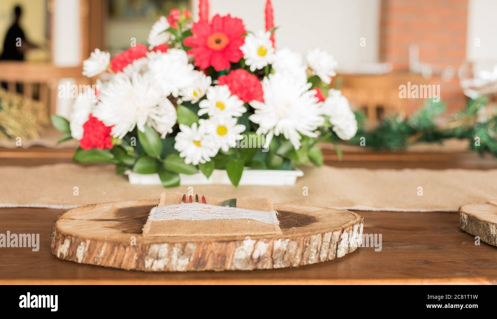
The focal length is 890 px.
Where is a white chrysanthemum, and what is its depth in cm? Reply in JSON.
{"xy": [287, 110], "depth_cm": 125.6}
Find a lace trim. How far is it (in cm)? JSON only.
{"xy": [209, 212], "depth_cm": 93.0}
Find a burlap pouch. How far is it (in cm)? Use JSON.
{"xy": [214, 223], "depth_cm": 89.8}
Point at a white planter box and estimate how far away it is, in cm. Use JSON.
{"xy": [223, 178], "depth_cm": 133.9}
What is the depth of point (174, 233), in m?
0.87
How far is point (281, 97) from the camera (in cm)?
125.4
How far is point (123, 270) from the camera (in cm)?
86.4
